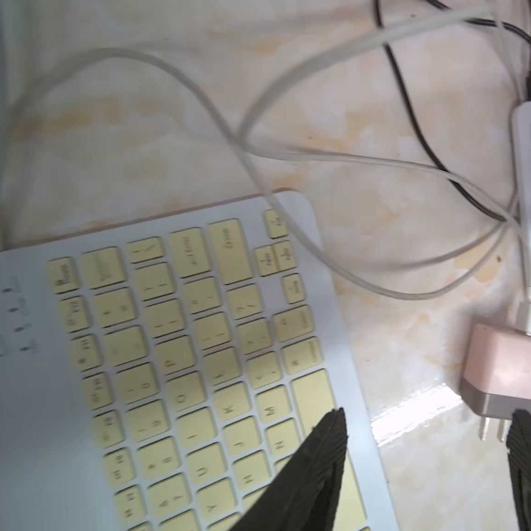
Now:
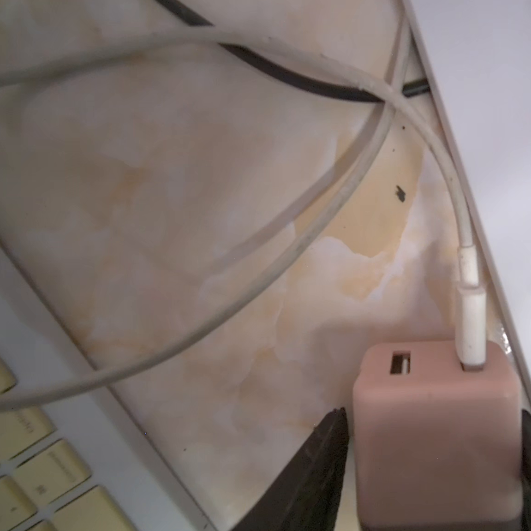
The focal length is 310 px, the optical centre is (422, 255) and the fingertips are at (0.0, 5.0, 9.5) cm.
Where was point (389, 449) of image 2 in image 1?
[501, 360]
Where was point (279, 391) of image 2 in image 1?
[424, 338]
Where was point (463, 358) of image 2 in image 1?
[526, 330]
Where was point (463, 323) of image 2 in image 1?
[529, 317]
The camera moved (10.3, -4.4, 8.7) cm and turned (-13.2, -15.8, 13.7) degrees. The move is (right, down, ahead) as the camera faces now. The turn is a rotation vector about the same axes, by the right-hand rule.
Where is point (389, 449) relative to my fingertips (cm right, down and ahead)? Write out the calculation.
In image 1: (501, 360)
Lens distortion: small
Without the rotation = (501, 360) rotated by (13.2, 15.8, -13.7) degrees = (612, 260)
Parallax in x = 612 - 389 = 223 px
Pixels from centre = 612 - 422 = 190 px
Depth = (focal length * move right - pixels from centre * move ahead) / parallax = (310 * 10.3 - 190 * 8.7) / 223 = (3193 - 1653) / 223 = 1540 / 223 = 6.9 cm
Right of the camera ≈ -0.7 cm
Down from the camera ≈ 4.1 cm
Offset = (right, down, depth) - fingertips = (-0.7, 4.1, 6.9) - (0.0, 5.0, 9.5) = (-0.7, -0.9, -2.6) cm
Between the fingers? no
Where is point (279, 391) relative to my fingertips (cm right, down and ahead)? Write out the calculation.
In image 1: (424, 338)
Lens distortion: small
Without the rotation = (424, 338) rotated by (13.2, 15.8, -13.7) degrees = (522, 254)
Parallax in x = 522 - 279 = 243 px
Pixels from centre = 522 - 422 = 100 px
Depth = (focal length * move right - pixels from centre * move ahead) / parallax = (310 * 10.3 - 100 * 8.7) / 243 = (3193 - 870) / 243 = 2323 / 243 = 9.6 cm
Right of the camera ≈ -4.4 cm
Down from the camera ≈ 3.9 cm
Offset = (right, down, depth) - fingertips = (-4.4, 3.9, 9.6) - (0.0, 5.0, 9.5) = (-4.4, -1.1, 0.1) cm
Between the fingers? maybe
